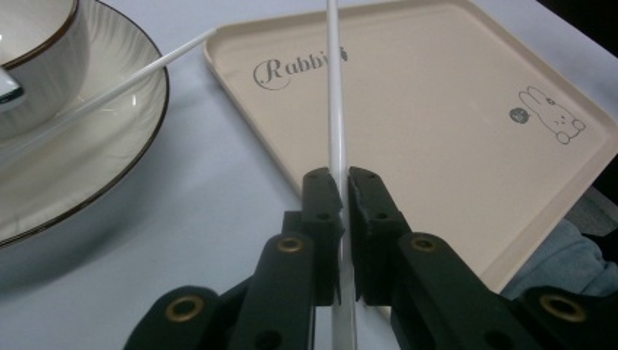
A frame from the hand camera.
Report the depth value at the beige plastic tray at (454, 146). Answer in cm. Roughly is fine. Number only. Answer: 27
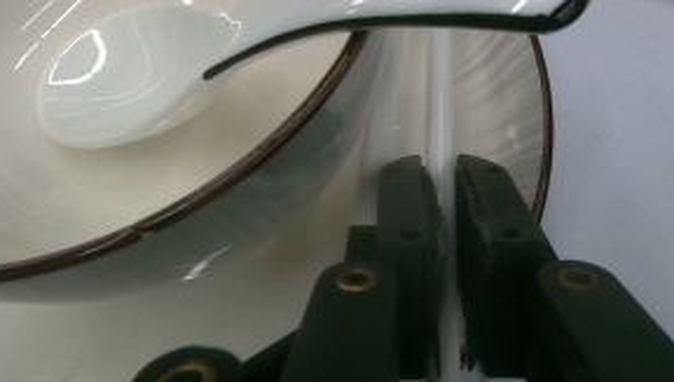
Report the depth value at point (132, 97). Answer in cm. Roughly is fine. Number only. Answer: 13
